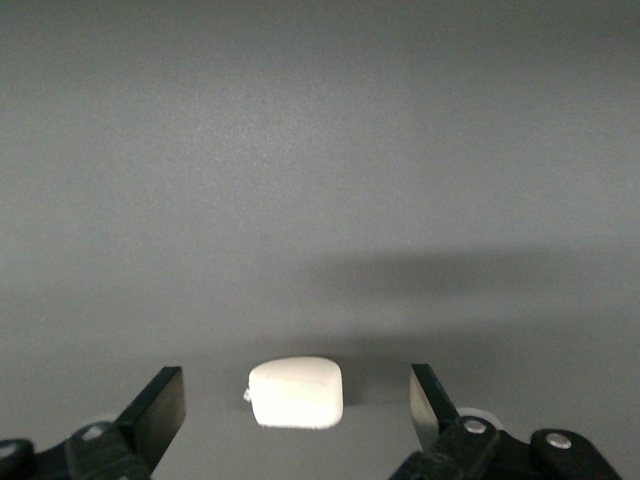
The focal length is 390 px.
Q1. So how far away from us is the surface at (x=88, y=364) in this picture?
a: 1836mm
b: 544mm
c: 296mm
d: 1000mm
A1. c

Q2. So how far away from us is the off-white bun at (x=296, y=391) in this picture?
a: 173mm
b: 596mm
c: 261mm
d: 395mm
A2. c

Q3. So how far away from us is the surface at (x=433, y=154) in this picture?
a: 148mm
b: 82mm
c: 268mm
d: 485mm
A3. c

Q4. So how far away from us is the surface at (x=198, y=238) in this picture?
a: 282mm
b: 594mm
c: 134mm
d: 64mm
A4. a

